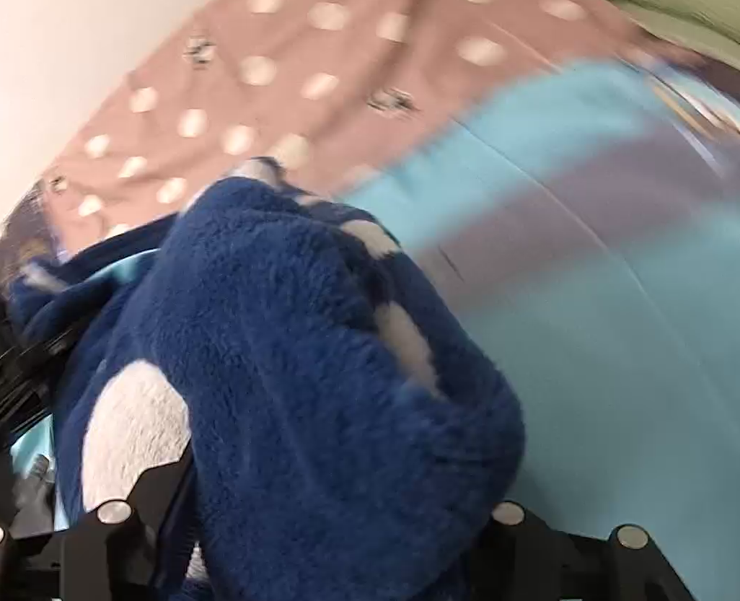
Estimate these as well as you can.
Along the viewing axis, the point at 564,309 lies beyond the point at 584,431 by 0.057 metres.
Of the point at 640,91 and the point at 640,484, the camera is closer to the point at 640,484.
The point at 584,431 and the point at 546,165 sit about 0.295 metres from each other.
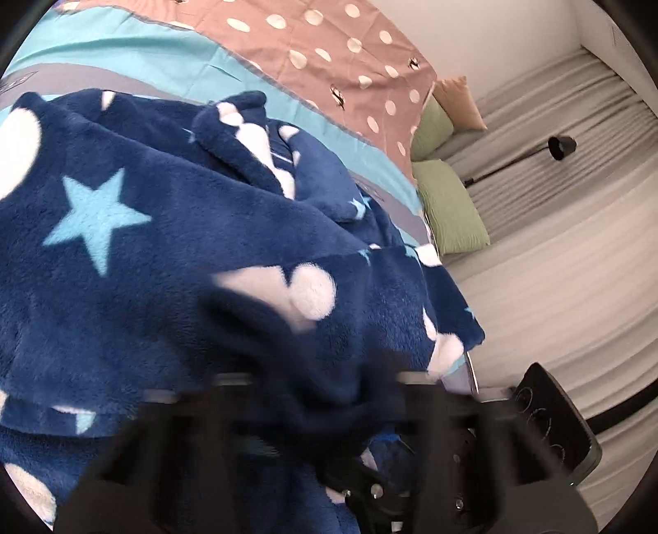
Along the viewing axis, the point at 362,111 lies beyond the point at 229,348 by 0.670 metres.
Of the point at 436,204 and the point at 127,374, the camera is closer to the point at 127,374.
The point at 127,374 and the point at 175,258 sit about 0.058 metres from each other.
